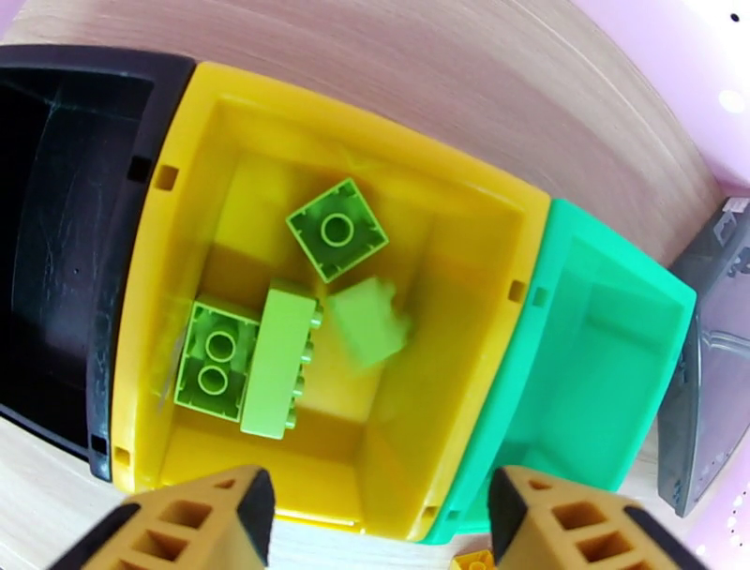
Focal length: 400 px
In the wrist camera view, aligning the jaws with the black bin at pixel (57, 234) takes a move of 7 inches left and 2 inches up.
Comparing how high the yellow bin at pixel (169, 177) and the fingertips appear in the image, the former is higher.
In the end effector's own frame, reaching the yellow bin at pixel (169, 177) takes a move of 2 inches left, 3 inches up and 2 inches forward.
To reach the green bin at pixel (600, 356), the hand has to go right.
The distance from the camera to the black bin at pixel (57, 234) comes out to 6 inches.
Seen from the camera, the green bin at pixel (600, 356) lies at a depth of 8 inches.
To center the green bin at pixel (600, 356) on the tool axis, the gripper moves 5 inches right and 2 inches down.
